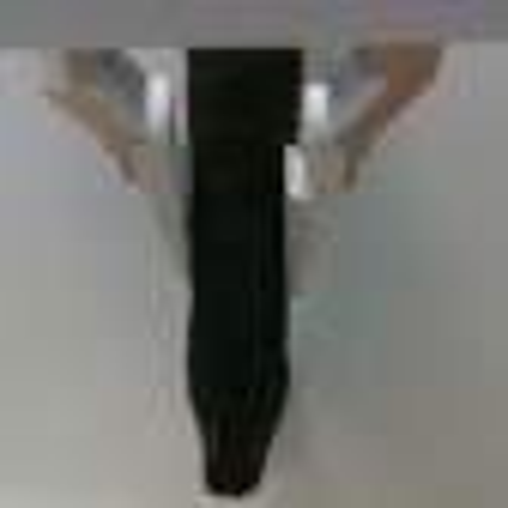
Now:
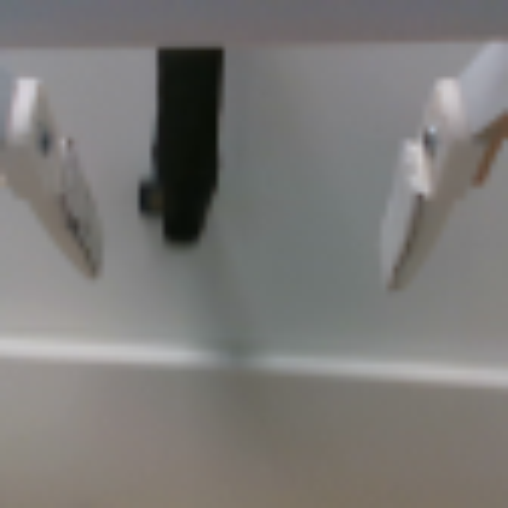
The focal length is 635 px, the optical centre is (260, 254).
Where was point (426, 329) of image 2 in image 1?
out of view
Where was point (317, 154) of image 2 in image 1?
[414, 309]
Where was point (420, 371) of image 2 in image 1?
out of view
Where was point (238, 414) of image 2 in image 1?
out of view
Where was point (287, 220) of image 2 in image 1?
[368, 398]
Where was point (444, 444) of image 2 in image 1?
out of view
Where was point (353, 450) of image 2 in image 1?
out of view
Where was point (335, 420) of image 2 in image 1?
out of view
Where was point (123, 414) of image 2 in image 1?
out of view
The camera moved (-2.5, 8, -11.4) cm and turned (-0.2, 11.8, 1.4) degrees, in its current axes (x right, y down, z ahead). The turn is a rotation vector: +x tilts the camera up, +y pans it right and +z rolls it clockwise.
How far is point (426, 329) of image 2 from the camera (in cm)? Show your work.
Match in image 1: out of view, so can't triangulate
Depth by eye ≈ 40.4 cm
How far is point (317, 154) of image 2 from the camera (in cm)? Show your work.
Match in image 1: (414, 309)
Lens distortion: small
With the camera's turn undone = (414, 309) rotated by (0.2, -11.8, -1.4) degrees = (282, 303)
Disparity in y = 303 − 154 = 149 px
Pixels from centre = 303 − 254 = 49 px
Depth = (focal length × move down − pixels from centre × move ahead) ÷ disparity = (635 × 8 − 49 × (-11.4)) ÷ 149 = (5080 − (-558.6)) ÷ 149 = 5638.6 ÷ 149 = 37.8 cm
